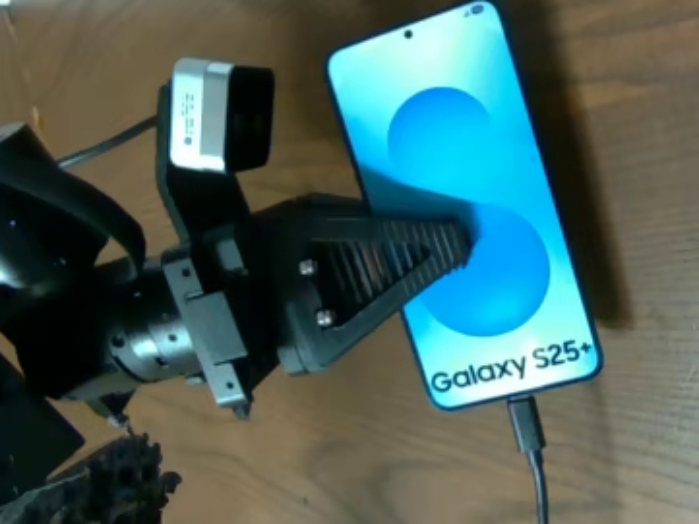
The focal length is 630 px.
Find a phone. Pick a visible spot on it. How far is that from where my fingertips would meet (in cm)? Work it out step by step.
Where the fingertips would meet: pixel (444, 473), depth ≈ 9.5 cm
Phone: pixel (426, 91), depth ≈ 24.1 cm
Ahead = object depth - fingertip depth = 24.1 - 9.5 = 14.6 cm
Right of the fingertips ≈ -0.7 cm
Down from the fingertips ≈ -9.3 cm
Straight-line distance = √(ahead² + right² + down²) = √(14.6² + (-0.7)² + (-9.3)²) = 17.3 cm
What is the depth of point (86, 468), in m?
0.083
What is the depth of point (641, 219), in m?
0.249
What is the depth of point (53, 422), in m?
0.252
